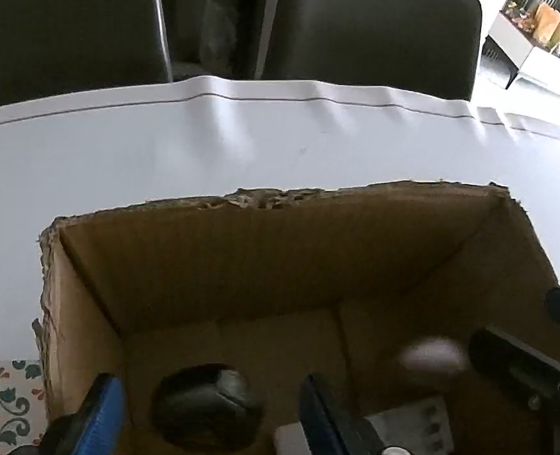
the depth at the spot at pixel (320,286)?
About 24.2 centimeters

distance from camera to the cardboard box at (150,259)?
About 16.4 centimeters

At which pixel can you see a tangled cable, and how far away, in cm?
Not found

